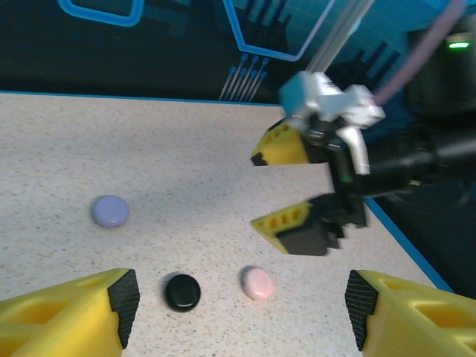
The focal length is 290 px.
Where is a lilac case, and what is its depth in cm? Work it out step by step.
Position in the image: (110, 211)
Edges: (90, 211), (129, 211)
Span in the image = 129 - 90 = 39 px
Actual span ~ 5.3 cm
Depth = focal length * actual span / span in the image = 290 * 5.3 / 39 = 39.4 cm
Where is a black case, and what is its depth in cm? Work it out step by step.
Position in the image: (182, 291)
Edges: (182, 274), (182, 312)
Span in the image = 312 - 274 = 38 px
Actual span ~ 4.7 cm
Depth = focal length * actual span / span in the image = 290 * 4.7 / 38 = 35.9 cm
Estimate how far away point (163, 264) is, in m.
0.409
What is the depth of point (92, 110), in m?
0.553
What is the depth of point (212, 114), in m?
0.721
